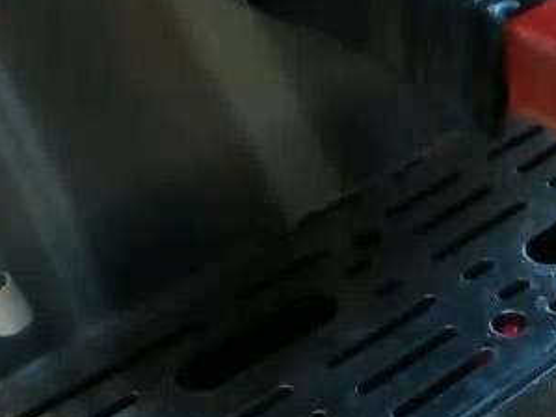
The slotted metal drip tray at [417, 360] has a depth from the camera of 32.0 centimeters.
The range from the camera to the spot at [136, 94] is 33.5 centimeters.
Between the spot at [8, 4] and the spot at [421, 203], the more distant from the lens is the spot at [421, 203].
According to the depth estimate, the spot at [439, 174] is 40.5 centimeters from the camera.
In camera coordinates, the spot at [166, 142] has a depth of 34.7 centimeters.
